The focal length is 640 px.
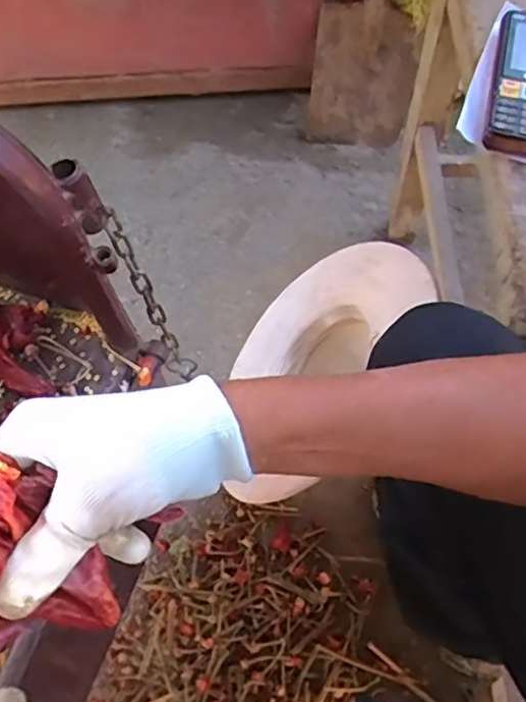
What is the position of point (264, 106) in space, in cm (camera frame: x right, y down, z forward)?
(0.2, -39.7, 104.0)

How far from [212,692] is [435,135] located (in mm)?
665

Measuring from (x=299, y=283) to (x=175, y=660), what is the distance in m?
0.465

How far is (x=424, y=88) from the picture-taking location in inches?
26.91

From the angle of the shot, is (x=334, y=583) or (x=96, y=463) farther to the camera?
(x=334, y=583)

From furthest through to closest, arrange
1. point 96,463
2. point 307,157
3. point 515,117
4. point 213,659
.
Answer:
point 307,157, point 213,659, point 515,117, point 96,463

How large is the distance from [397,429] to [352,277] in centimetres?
47.8

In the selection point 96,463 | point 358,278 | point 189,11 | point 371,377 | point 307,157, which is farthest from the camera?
point 307,157

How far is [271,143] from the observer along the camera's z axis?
3.395 ft

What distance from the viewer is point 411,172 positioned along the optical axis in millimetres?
788

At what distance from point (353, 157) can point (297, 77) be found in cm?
15.5

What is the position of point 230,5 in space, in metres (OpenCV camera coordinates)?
(-0.046, -0.489, 0.909)

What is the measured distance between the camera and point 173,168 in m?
1.015

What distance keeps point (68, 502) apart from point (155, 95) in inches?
36.18

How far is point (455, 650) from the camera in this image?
2.076 feet

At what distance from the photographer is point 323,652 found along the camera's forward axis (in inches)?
27.64

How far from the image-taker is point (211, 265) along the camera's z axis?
950mm

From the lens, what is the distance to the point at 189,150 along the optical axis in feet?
3.389

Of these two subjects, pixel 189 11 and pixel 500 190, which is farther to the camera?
pixel 189 11

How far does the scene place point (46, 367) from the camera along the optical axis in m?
0.451

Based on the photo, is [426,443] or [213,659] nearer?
[426,443]

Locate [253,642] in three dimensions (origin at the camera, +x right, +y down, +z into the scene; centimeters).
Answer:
(-1.0, 32.5, 70.7)

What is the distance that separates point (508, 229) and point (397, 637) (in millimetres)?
501
